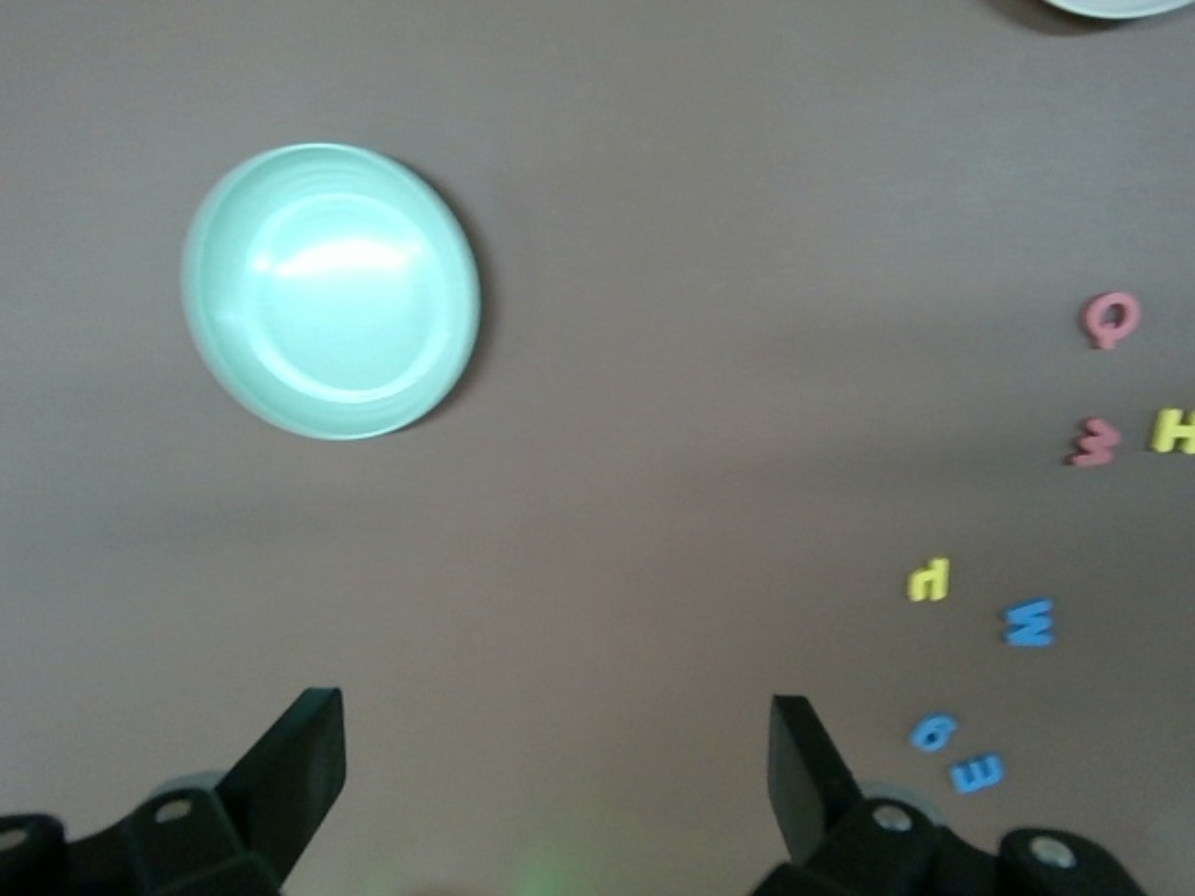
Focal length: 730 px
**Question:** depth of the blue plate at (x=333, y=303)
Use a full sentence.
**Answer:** The camera is separated from the blue plate at (x=333, y=303) by 514 millimetres.

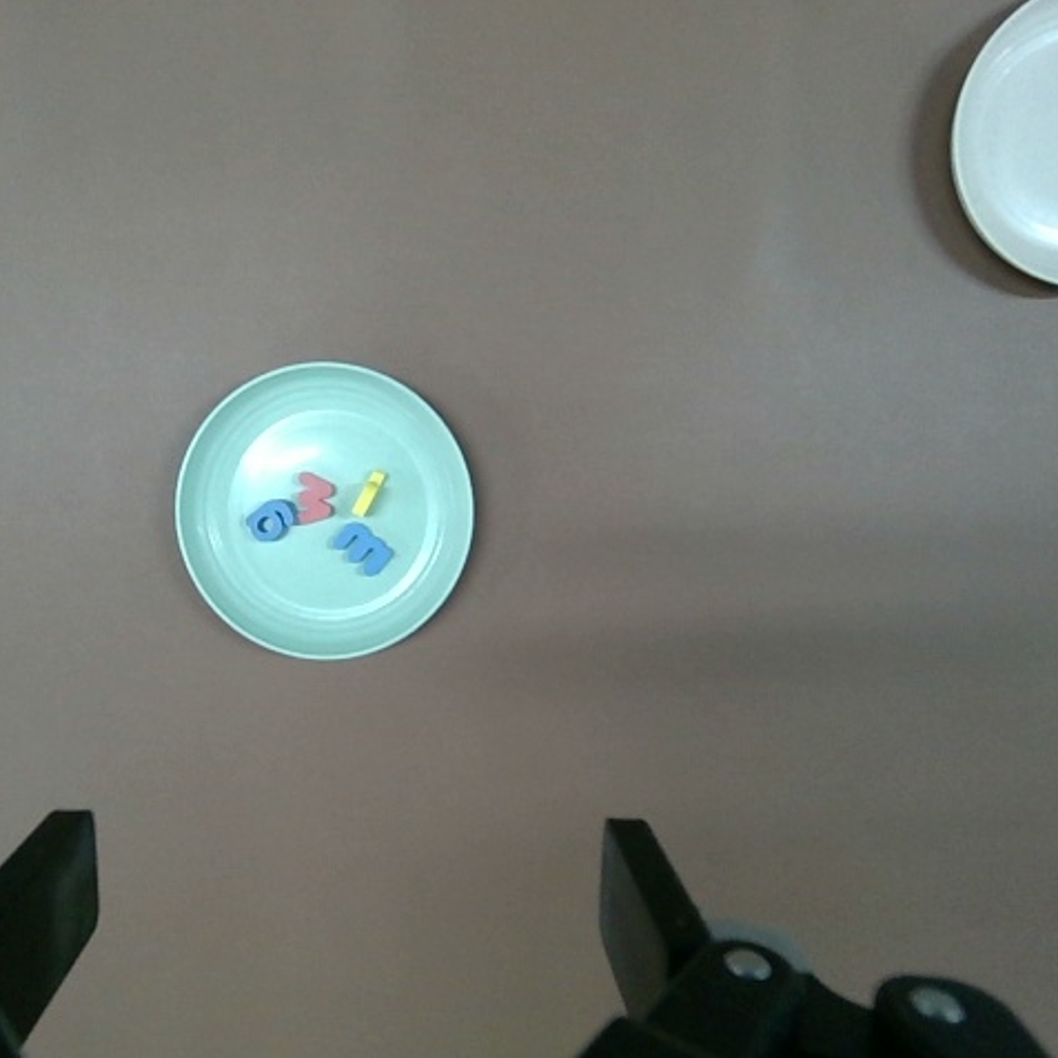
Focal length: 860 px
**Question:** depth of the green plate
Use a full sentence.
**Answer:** The camera is separated from the green plate by 599 millimetres.

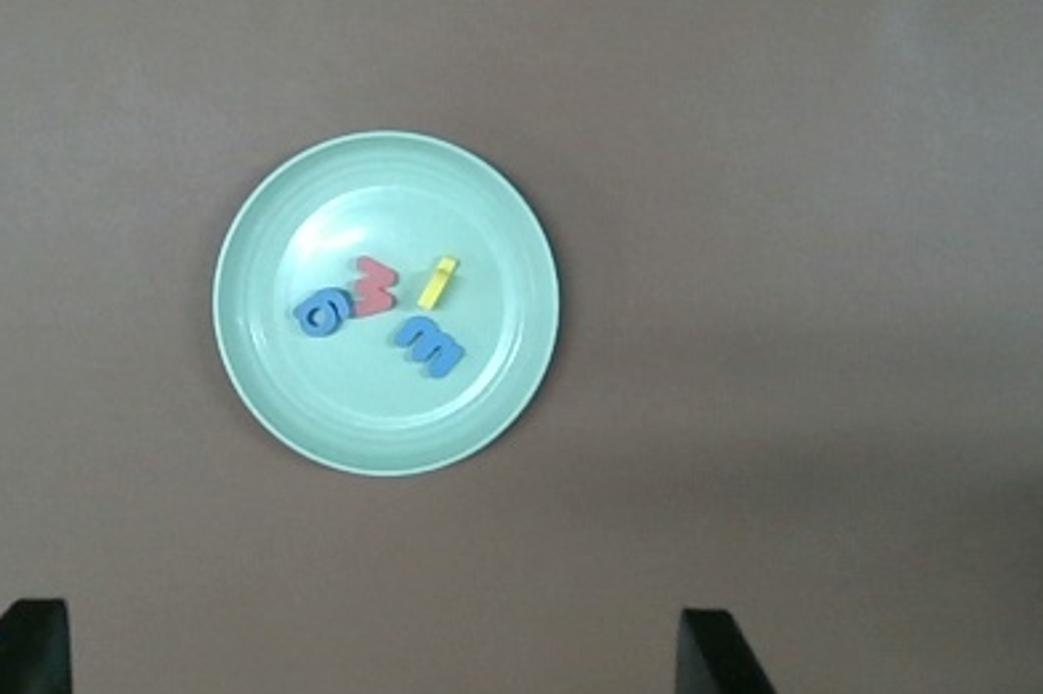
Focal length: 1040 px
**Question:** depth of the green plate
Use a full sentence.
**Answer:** The camera is separated from the green plate by 616 millimetres.

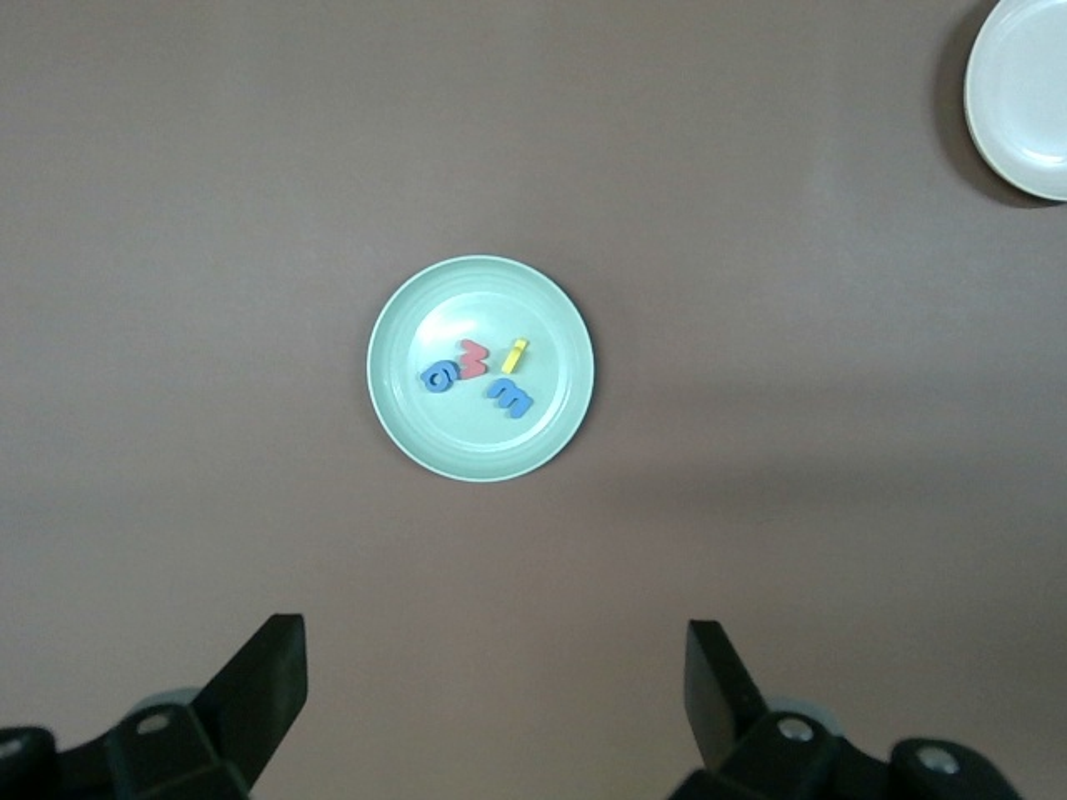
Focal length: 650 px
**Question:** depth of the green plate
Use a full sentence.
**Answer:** The camera is separated from the green plate by 593 millimetres.

